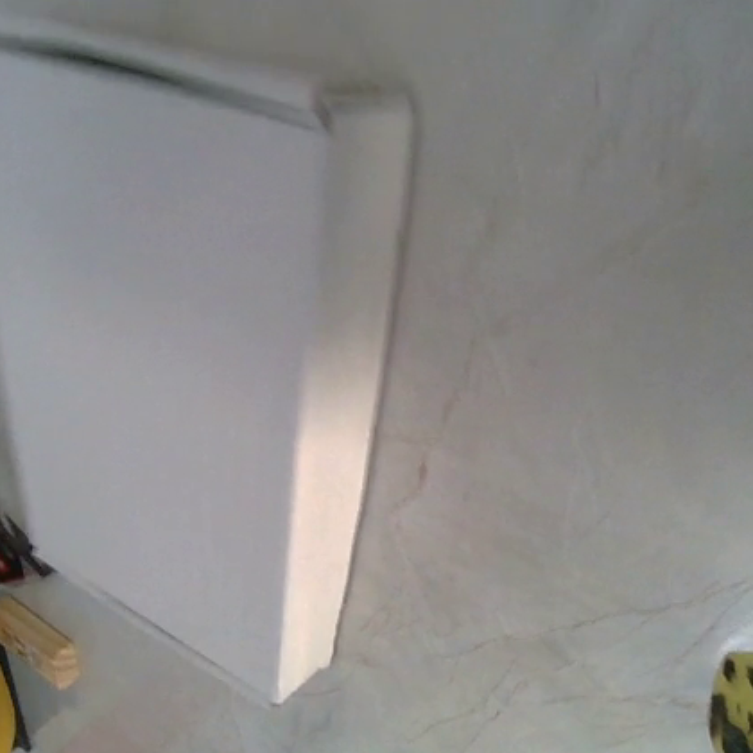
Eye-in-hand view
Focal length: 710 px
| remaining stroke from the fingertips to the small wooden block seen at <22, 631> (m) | 0.240 |
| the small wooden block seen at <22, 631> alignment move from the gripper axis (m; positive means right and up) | -0.189, -0.210 |
